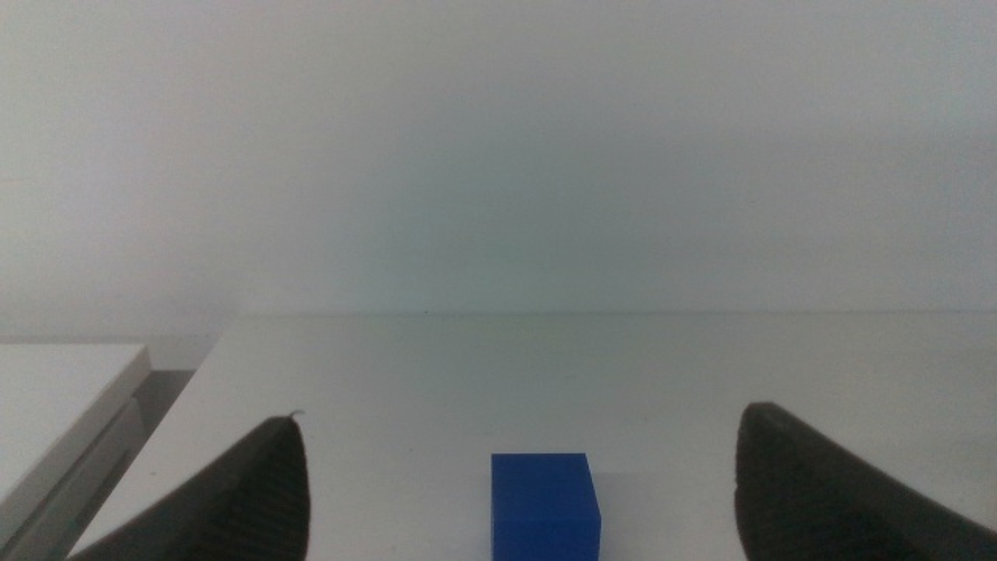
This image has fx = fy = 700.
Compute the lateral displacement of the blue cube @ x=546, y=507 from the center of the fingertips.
Around 1.8cm right.
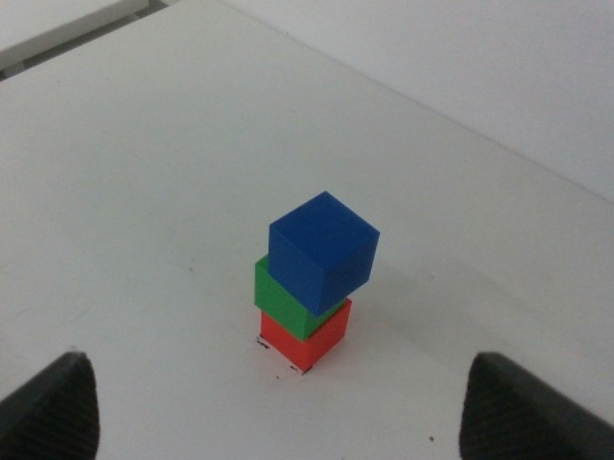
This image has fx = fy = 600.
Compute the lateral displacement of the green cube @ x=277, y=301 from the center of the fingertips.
Around 1.5cm right.
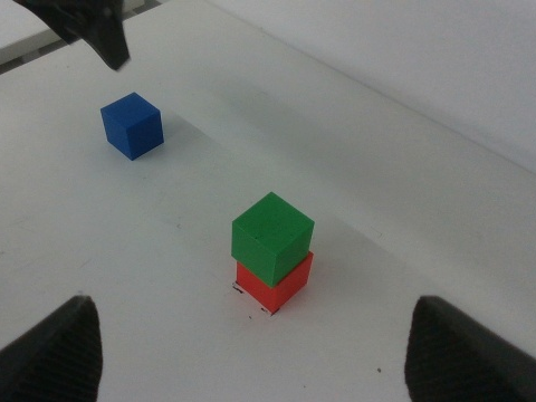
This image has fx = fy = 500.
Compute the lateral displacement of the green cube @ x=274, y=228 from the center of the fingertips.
Around 3.3cm right.
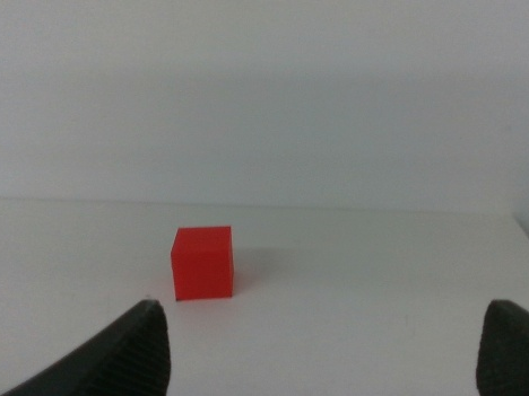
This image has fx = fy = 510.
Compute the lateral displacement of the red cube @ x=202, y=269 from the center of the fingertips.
Around 9.0cm left.
